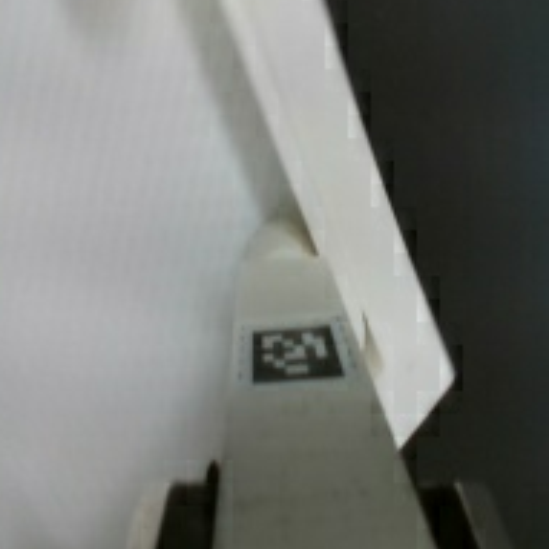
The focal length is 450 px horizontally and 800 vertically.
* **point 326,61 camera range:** 6.0 inches.
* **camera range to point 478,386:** 8.1 inches.
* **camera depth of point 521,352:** 8.1 inches.
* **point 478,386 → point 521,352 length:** 0.8 inches.
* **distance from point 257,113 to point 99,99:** 2.4 inches.
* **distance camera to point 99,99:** 6.9 inches.
